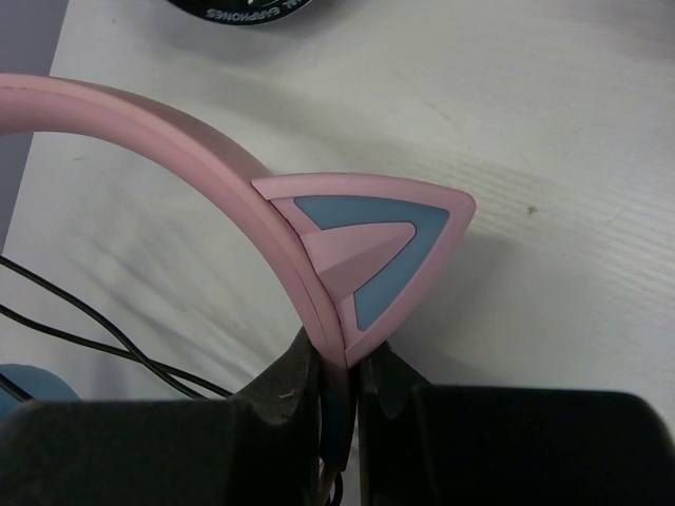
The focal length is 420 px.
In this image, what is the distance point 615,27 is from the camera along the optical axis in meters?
0.120

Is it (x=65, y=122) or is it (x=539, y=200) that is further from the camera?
(x=539, y=200)

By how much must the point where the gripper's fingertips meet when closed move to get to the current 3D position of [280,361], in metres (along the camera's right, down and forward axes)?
(-0.013, 0.002, -0.050)

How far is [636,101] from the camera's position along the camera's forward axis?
117mm

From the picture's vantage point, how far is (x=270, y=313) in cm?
17.0

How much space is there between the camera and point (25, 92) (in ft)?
0.297

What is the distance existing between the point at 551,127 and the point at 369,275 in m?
0.078

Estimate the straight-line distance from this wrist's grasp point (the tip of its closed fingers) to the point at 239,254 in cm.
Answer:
5.7

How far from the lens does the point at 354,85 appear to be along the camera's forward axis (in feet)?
0.513

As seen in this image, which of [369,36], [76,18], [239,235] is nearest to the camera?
[369,36]

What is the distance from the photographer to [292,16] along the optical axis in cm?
16.9

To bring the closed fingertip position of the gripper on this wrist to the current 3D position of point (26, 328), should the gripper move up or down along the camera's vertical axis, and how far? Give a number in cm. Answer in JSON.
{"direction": "down", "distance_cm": 2.0}

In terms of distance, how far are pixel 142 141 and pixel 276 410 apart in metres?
0.064

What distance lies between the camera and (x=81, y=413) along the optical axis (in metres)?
0.033

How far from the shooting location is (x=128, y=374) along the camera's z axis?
0.207 m

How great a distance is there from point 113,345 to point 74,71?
6.14 inches

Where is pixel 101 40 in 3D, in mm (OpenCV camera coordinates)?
(-131, -117, 222)

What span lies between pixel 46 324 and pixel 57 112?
0.644ft

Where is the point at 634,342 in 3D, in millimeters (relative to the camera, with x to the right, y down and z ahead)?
(83, 24, 116)

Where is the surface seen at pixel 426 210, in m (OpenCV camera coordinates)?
(0.019, -0.011, 0.096)

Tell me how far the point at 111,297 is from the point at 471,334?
18.0 cm

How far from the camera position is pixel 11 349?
0.254 meters

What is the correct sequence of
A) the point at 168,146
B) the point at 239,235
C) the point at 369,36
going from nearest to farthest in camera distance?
1. the point at 168,146
2. the point at 369,36
3. the point at 239,235

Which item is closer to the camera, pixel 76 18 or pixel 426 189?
pixel 426 189

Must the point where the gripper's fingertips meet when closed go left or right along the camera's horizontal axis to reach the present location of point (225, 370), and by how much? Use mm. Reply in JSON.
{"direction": "left", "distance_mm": 49}

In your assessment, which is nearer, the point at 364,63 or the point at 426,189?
the point at 426,189

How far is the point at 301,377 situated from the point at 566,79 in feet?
0.384
